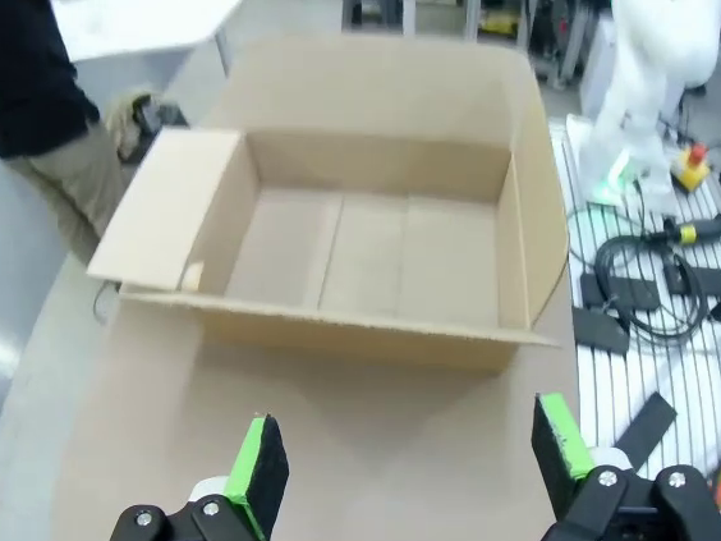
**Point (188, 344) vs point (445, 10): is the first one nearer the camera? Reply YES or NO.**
YES.

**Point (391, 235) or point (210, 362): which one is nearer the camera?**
point (210, 362)

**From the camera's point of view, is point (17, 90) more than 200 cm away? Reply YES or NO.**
NO.

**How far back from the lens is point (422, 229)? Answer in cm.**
61.7

